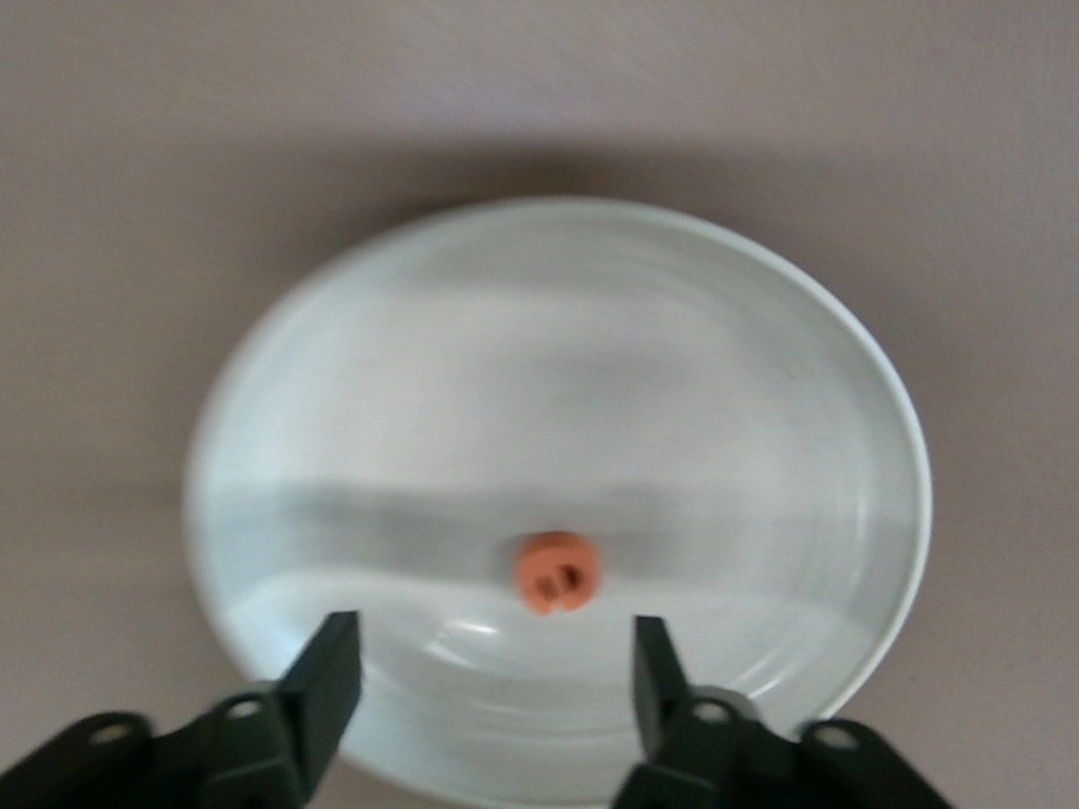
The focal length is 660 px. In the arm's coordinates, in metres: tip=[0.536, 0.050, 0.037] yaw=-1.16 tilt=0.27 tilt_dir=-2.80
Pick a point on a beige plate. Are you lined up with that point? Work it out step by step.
Beige plate: at (338, 388)
Spot straight below the gripper: (509, 548)
Gap right in the image ~ -0.045 m
Gap up in the image ~ 0.055 m
Image right, in the arm's axes = (cos(yaw), sin(yaw)) = (cos(-1.16), sin(-1.16)) = (0.399, -0.917)
Image up, in the arm's axes = (-sin(yaw), cos(yaw)) = (0.917, 0.399)
Move = gap right * image right + gap up * image up = -0.045 * (0.399, -0.917) + 0.055 * (0.917, 0.399) = (0.032, 0.063) m
Goal = tip + move = (0.536, 0.050) + (0.032, 0.063) = (0.568, 0.113) m
Distance to move = sqrt(0.032**2 + 0.063**2) = 0.071 m
Lined up (within 0.02 m)? 0.071 >= 0.02, so no
